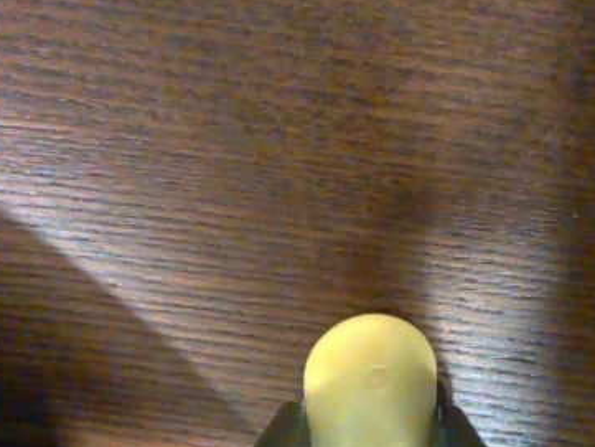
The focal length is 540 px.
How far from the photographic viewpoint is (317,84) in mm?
82

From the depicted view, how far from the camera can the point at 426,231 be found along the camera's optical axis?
8.5 cm

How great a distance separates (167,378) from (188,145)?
4.2 centimetres

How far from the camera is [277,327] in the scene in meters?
0.093

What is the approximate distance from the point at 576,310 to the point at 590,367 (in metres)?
0.011

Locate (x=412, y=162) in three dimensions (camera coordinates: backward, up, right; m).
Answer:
(-0.083, 0.010, 0.018)

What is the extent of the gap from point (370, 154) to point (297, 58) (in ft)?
0.059

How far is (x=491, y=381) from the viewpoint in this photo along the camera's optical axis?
0.293 ft

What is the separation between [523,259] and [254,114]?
0.049m

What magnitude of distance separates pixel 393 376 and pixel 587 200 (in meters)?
0.042

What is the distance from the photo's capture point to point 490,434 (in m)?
0.092

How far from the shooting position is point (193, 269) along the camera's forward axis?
0.092 meters

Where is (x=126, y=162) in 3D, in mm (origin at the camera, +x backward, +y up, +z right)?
(-89, 10, -27)

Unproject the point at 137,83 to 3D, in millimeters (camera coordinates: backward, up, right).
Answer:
(-86, 21, -24)

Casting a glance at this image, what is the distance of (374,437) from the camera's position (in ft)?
0.281

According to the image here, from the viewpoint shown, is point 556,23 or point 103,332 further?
point 103,332

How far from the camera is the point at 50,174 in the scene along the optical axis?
9.2 cm

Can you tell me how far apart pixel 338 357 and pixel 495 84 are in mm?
50

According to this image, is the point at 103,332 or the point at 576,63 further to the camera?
the point at 103,332

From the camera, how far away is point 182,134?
87 mm
